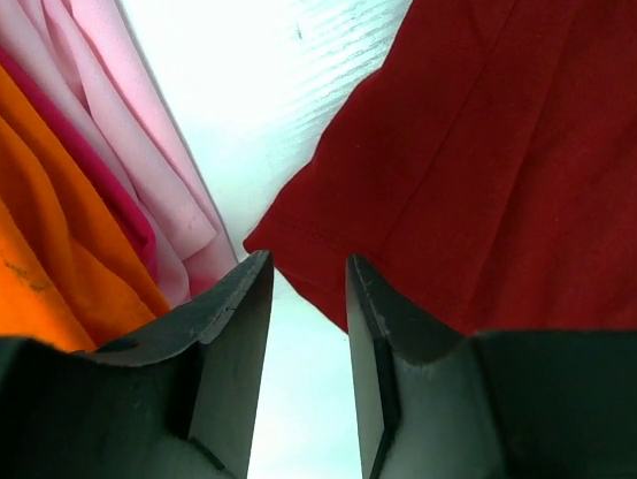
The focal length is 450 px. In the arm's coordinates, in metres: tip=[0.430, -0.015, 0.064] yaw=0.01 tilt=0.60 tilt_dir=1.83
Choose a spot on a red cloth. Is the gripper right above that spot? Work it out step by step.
Red cloth: at (509, 168)
Spot straight below the gripper: (327, 223)
Offset right in the picture ≈ 0.068 m
Offset up in the picture ≈ 0.026 m
Picture right, in the arm's axes = (cos(yaw), sin(yaw)) = (cos(0.01), sin(0.01)) = (1.000, 0.010)
Picture up, in the arm's axes = (-sin(yaw), cos(yaw)) = (-0.010, 1.000)
Move = offset right · picture right + offset up · picture up = 0.068 · (1.000, 0.010) + 0.026 · (-0.010, 1.000) = (0.068, 0.027) m
New position = tip + move = (0.430, -0.015) + (0.068, 0.027) = (0.498, 0.012) m
Distance to move = √(0.068² + 0.027²) = 0.073 m
Lined up (within 0.02 m)? 0.073 ≥ 0.02, so no
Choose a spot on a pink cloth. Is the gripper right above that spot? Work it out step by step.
Pink cloth: at (62, 30)
Spot straight below the gripper: (327, 223)
Offset right in the picture ≈ -0.098 m
Offset up in the picture ≈ 0.075 m
Picture right, in the arm's axes = (cos(yaw), sin(yaw)) = (cos(0.01), sin(0.01)) = (1.000, 0.010)
Picture up, in the arm's axes = (-sin(yaw), cos(yaw)) = (-0.010, 1.000)
Move = offset right · picture right + offset up · picture up = -0.098 · (1.000, 0.010) + 0.075 · (-0.010, 1.000) = (-0.099, 0.074) m
New position = tip + move = (0.430, -0.015) + (-0.099, 0.074) = (0.331, 0.059) m
Distance to move = √((-0.099)² + 0.074²) = 0.124 m
Lined up (within 0.02 m)? 0.124 ≥ 0.02, so no
